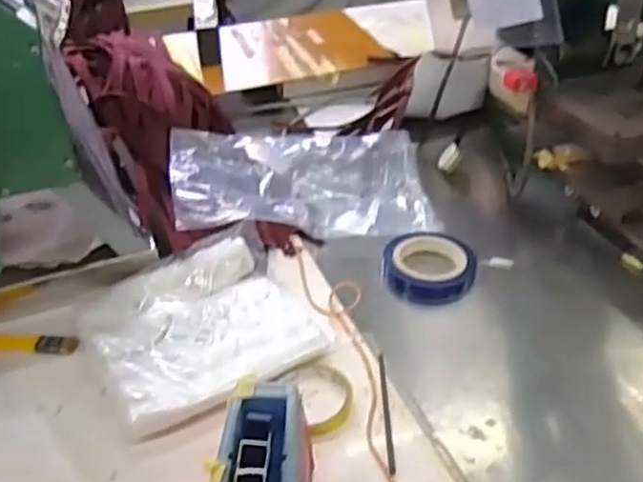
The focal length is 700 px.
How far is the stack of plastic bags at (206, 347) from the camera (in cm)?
80.1
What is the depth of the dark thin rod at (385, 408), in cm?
71.6
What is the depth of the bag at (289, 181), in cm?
103.0
